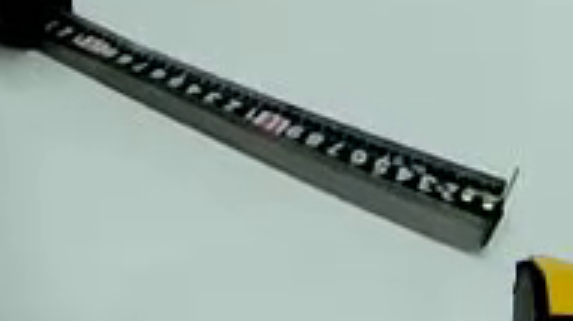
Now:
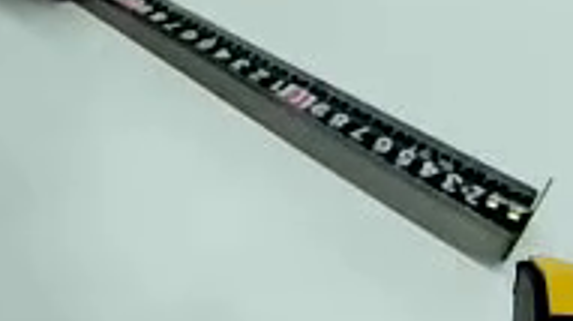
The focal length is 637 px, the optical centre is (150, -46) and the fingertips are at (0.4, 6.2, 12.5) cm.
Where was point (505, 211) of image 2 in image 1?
[480, 202]
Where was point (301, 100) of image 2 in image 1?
[276, 125]
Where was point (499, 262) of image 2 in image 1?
[479, 250]
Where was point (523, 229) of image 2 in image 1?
[498, 218]
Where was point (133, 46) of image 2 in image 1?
[102, 88]
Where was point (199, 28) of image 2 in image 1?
[166, 67]
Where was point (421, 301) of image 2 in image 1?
[406, 298]
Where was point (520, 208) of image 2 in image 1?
[493, 198]
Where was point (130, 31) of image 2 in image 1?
[98, 74]
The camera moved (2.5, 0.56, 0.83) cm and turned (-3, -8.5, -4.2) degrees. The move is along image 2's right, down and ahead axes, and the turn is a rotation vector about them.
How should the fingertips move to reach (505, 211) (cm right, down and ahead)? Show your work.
Same point in image 1: (480, 202)
Lens distortion: too large to triangulate
Depth ≈ 17.6 cm
Right of the camera ≈ 11.9 cm
Down from the camera ≈ 8.6 cm
Offset = (right, down, depth) - fingertips = (11.9, 8.6, 17.6) - (0.4, 6.2, 12.5) = (11.5, 2.4, 5.1) cm
Would closing now pinch that exact spot? no
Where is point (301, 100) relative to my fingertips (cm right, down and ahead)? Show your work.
Same point in image 1: (276, 125)
Lens distortion: small
Without the rotation = (276, 125) rotated by (3, 8.5, 4.2) degrees = (363, 108)
Parallax in x = 363 - 301 = 62 px
Pixels from centre = 363 - 150 = 213 px
Depth = (focal length * move right - pixels from centre * move ahead) / parallax = (637 * 2.5 - 213 * 0.83) / 62 = (1592.5 - 176.79) / 62 = 1415.71 / 62 = 22.8 cm
Right of the camera ≈ 5.6 cm
Down from the camera ≈ 5.4 cm
Offset = (right, down, depth) - fingertips = (5.6, 5.4, 22.8) - (0.4, 6.2, 12.5) = (5.2, -0.8, 10.3) cm
Would closing now pinch that exact spot? no
